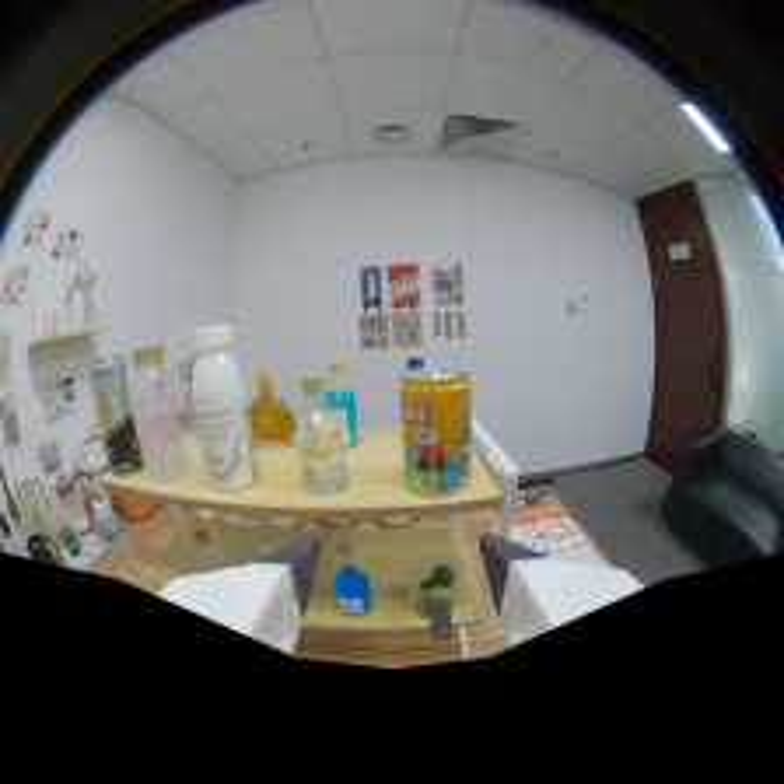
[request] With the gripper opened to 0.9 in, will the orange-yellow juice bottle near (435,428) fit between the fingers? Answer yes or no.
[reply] No
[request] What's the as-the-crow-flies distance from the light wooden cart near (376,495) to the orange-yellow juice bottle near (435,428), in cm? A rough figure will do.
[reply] 8 cm
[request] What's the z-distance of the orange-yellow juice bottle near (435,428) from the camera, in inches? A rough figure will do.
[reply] 9 in
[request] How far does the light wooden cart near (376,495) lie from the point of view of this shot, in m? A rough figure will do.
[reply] 0.24 m
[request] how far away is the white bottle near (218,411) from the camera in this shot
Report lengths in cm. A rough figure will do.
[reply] 23 cm
